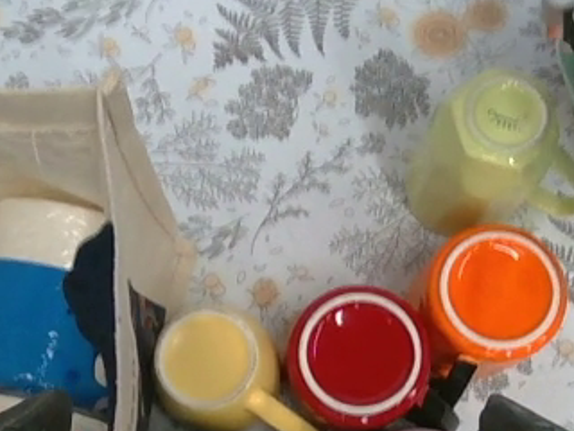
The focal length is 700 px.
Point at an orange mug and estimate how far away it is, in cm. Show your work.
Location: (488, 297)
Edge pixels: (423, 317), (564, 274)
Apparent span = √((564 − 423)² + (317 − 274)²) = 147 px
Physical span ≈ 8.5 cm
Distance = focal length × physical span ÷ apparent span = 700 × 8.5 ÷ 147 = 40.5 cm
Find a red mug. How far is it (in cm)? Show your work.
Location: (357, 360)
Edge pixels: (287, 359), (429, 359)
Apparent span = 429 − 287 = 142 px
Physical span ≈ 8.0 cm
Distance = focal length × physical span ÷ apparent span = 700 × 8.0 ÷ 142 = 39.4 cm
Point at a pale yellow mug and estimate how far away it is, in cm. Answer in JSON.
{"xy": [485, 158], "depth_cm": 39.4}
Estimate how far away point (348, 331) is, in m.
0.40
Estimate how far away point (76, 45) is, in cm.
53.1
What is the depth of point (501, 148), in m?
0.39
